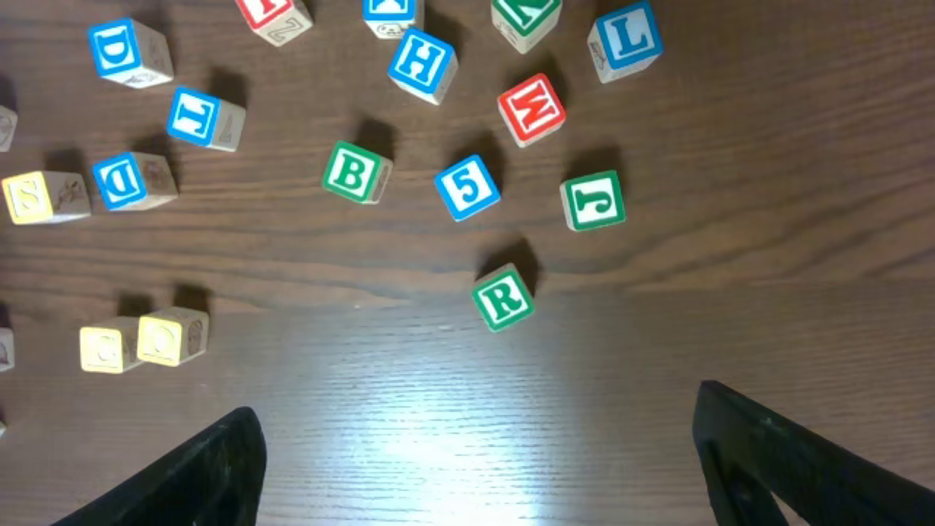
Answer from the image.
Is the breadth of the blue block seen at (465, 184) smaller than 3 inches? Write 1 for yes and 0 for no.
1

Can the hand, opened 1 inch, get around the yellow-topped cube seen at (108, 338)? Write 1 for yes and 0 for no.
0

